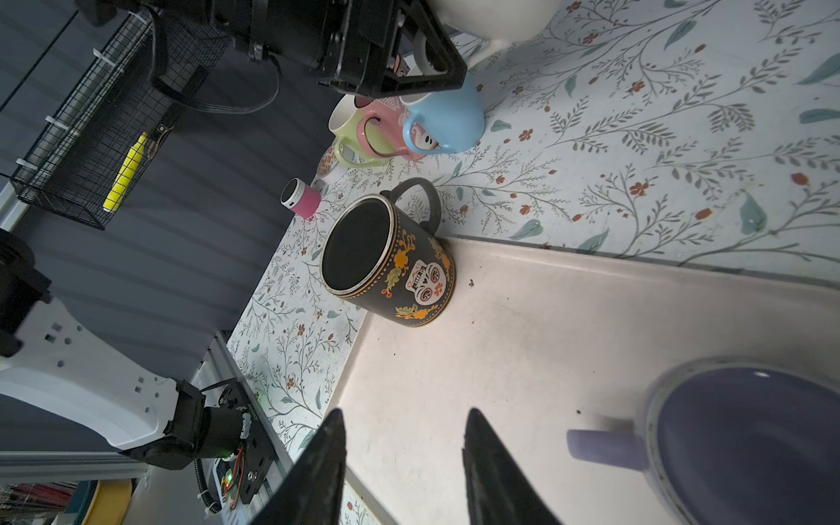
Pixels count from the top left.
With respect to the fingers, the blue mug at pixel <447, 120> is located on the right.
The up/down offset of the upright purple mug at pixel <745, 436> from the tool axis, in the gripper's own frame, is 2 centimetres down.
In the pointing direction, the distance still to close between the jaws and the upright purple mug at pixel <745, 436> is 1 centimetre.
